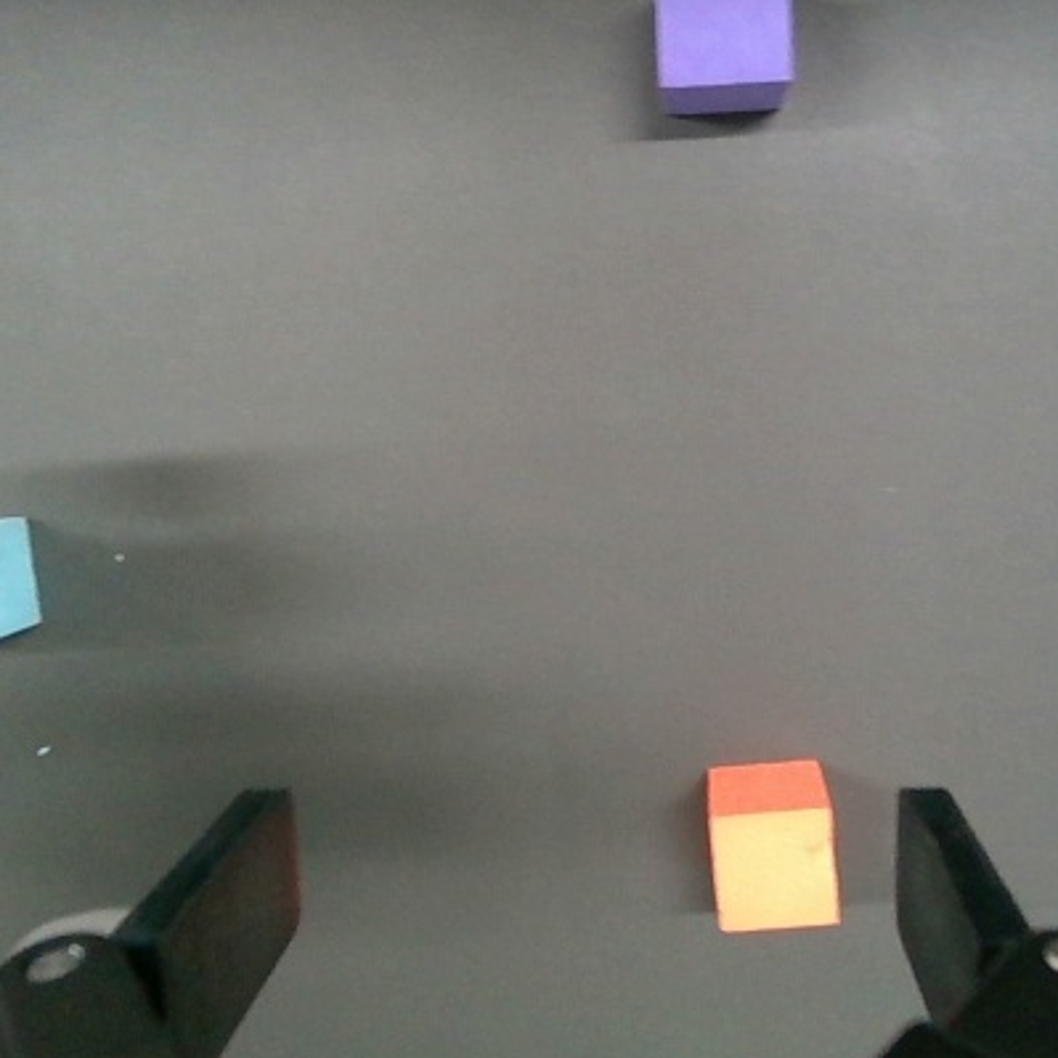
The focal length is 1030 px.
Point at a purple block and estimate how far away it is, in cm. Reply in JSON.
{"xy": [722, 1], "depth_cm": 47.3}
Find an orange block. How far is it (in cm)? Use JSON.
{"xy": [770, 810], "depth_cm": 52.3}
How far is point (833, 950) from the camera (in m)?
0.58
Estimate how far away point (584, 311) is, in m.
0.55
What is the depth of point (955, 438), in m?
0.55
